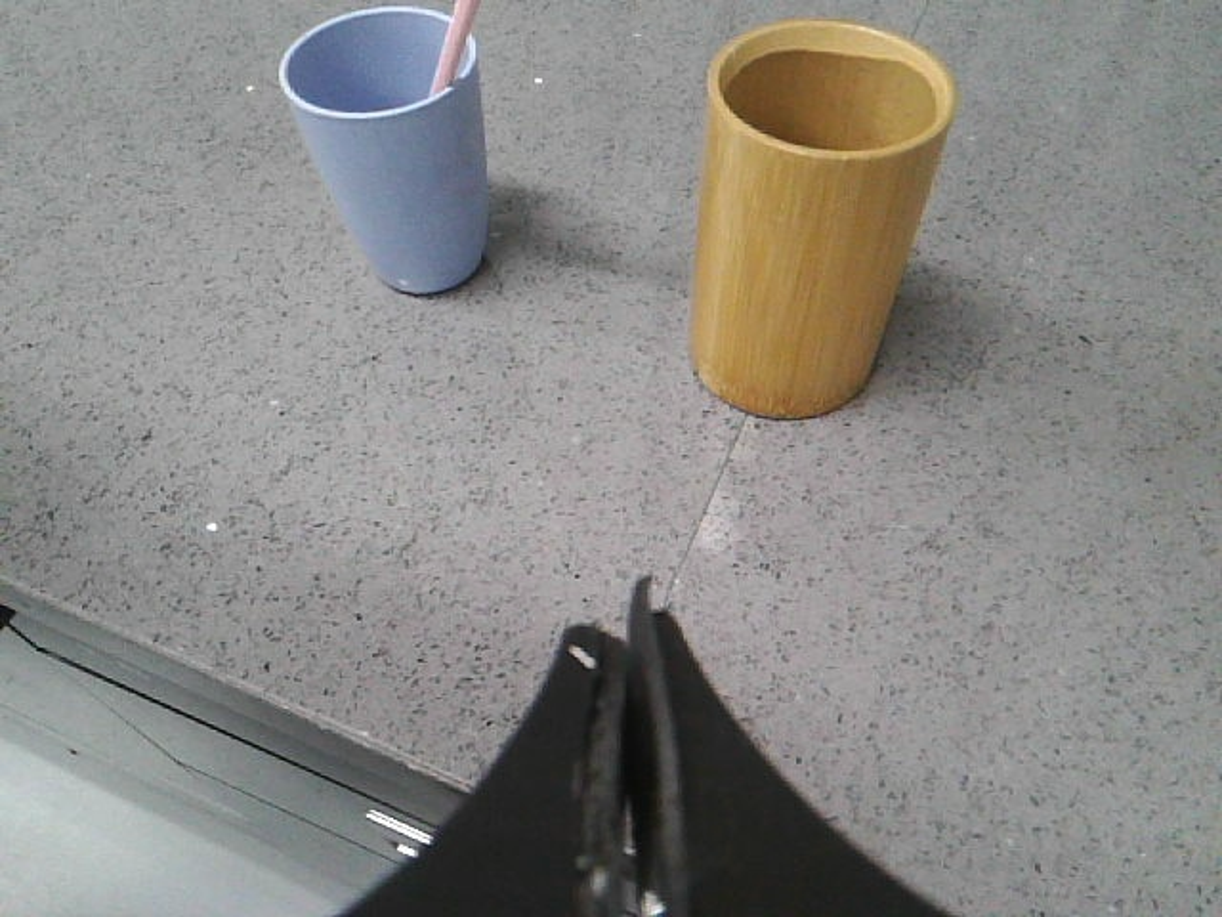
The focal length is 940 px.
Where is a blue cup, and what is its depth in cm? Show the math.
Pixel: (396, 151)
Opposite edges: (325, 181), (481, 115)
Size in pixels = √((481 − 325)² + (181 − 115)²) = 169 px
Physical size ≈ 7.1 cm
Distance from the camera = focal length × physical size ÷ size in pixels = 940 × 7.1 ÷ 169 = 39.5 cm
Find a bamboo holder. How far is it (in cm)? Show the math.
Pixel: (829, 113)
Opposite edges: (701, 185), (907, 250)
Size in pixels = √((907 − 701)² + (250 − 185)²) = 216 px
Physical size ≈ 7.7 cm
Distance from the camera = focal length × physical size ÷ size in pixels = 940 × 7.7 ÷ 216 = 33.5 cm
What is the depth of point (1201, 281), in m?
0.440
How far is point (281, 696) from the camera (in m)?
0.330
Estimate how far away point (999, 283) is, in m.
0.442
